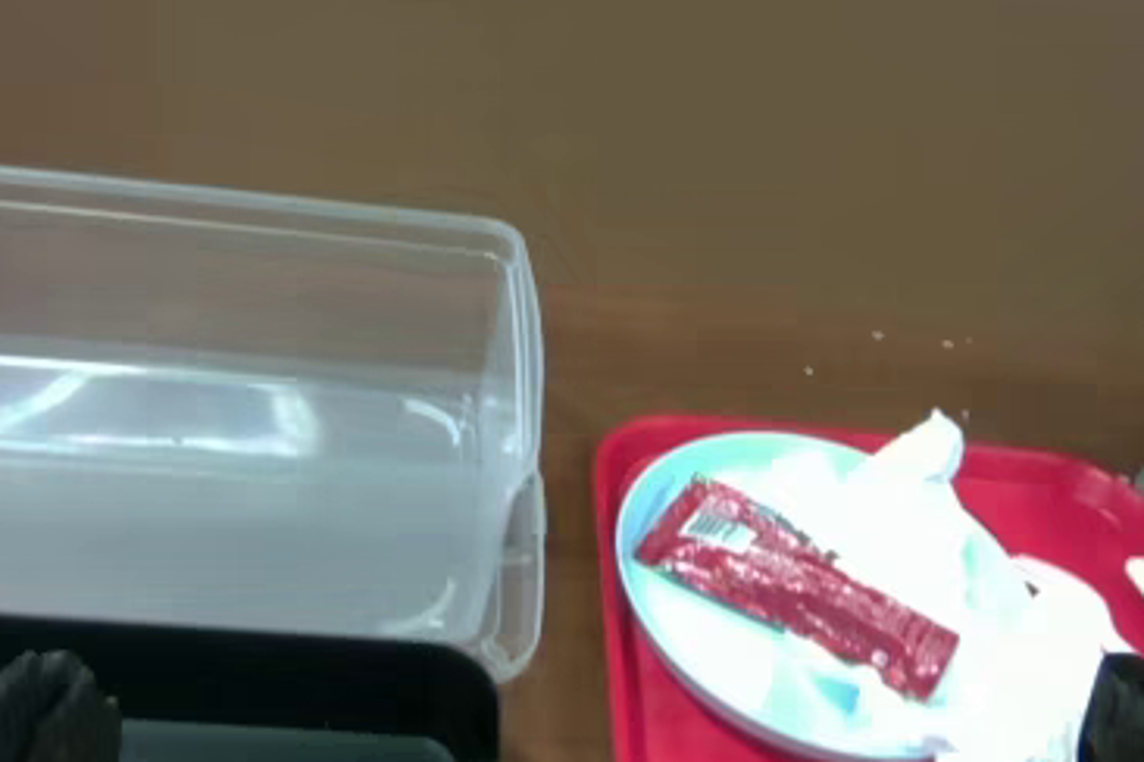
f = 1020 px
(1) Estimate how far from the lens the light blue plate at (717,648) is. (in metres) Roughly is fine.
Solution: 0.41 metres
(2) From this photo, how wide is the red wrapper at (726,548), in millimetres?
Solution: 35 millimetres
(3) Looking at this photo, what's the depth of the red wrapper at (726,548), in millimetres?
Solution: 436 millimetres
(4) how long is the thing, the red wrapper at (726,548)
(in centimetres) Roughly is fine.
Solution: 13 centimetres
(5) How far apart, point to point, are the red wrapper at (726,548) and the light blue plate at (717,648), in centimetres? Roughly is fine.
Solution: 4 centimetres
